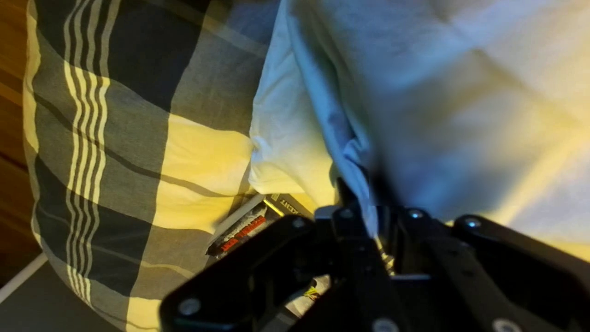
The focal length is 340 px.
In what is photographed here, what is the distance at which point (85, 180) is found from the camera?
352 millimetres

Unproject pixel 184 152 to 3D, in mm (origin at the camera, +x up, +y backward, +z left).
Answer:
(13, -297, 99)

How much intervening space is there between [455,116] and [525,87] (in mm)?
27

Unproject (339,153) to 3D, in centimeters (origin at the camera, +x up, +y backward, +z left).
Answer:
(0.6, -15.2, -1.9)

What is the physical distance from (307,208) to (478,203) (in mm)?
175

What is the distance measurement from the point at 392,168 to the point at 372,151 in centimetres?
1.2

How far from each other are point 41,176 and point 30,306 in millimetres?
1508

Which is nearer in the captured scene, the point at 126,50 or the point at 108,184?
the point at 126,50

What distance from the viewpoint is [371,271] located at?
0.089 meters

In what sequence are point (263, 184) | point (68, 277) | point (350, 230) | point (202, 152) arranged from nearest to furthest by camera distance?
point (350, 230) → point (263, 184) → point (202, 152) → point (68, 277)

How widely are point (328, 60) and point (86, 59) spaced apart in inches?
8.61

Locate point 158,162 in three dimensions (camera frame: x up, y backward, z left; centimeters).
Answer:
(0.5, -30.9, 12.7)

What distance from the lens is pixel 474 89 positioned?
5.42 inches

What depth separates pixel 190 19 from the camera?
0.792ft

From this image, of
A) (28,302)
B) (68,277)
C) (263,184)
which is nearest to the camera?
(263,184)

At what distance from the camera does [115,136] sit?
1.005 feet

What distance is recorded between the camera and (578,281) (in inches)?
3.62

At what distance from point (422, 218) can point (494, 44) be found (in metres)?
0.072

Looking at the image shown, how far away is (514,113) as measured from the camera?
0.139 meters

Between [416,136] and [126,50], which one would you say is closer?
[416,136]

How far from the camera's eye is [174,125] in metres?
0.281

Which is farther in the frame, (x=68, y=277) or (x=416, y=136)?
(x=68, y=277)

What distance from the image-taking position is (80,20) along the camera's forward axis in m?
0.255
